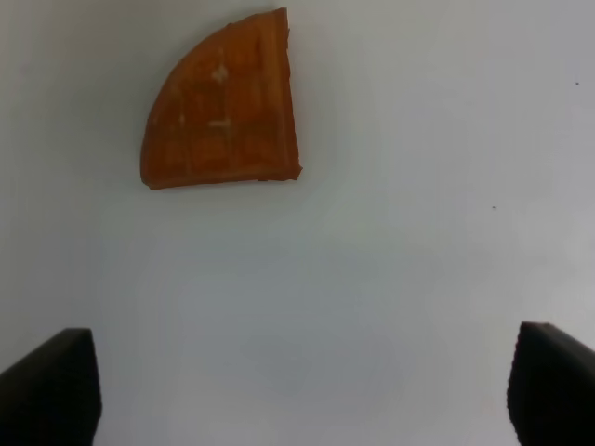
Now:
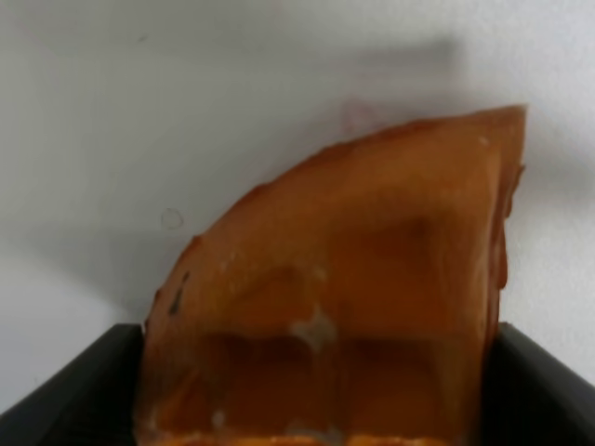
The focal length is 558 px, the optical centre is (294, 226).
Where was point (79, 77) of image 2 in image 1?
[158, 24]
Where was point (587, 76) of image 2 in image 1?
[334, 13]
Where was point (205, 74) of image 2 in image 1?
[204, 20]
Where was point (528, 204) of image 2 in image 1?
[323, 64]
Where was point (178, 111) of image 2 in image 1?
[194, 35]
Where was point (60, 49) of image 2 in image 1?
[153, 14]
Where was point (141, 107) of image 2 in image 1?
[180, 34]
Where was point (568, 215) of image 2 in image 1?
[338, 68]
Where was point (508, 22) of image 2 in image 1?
out of view
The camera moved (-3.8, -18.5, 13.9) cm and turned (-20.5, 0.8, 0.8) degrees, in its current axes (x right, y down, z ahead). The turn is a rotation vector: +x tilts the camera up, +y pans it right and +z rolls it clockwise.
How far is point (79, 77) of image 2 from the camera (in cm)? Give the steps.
Same point in image 1: (158, 24)
Lens distortion: small
Without the rotation = (158, 24) rotated by (20.5, -0.8, -0.8) degrees = (112, -248)
Disparity in y = -248 − 77 = -325 px
Pixels from centre = -248 − 226 = -474 px
Depth = (focal length × move down − pixels from centre × move ahead) ÷ disparity = (558 × (-18.5) − (-474) × 13.9) ÷ (-325) = (-10323 − (-6588.6)) ÷ (-325) = -3734.4 ÷ (-325) = 11.5 cm
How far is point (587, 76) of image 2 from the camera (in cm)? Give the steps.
Same point in image 1: (334, 13)
Lens distortion: small
Without the rotation = (334, 13) rotated by (20.5, -0.8, -0.8) degrees = (330, -266)
Disparity in y = -266 − 76 = -342 px
Pixels from centre = -266 − 226 = -492 px
Depth = (focal length × move down − pixels from centre × move ahead) ÷ disparity = (558 × (-18.5) − (-492) × 13.9) ÷ (-342) = (-10323 − (-6838.8)) ÷ (-342) = -3484.2 ÷ (-342) = 10.2 cm
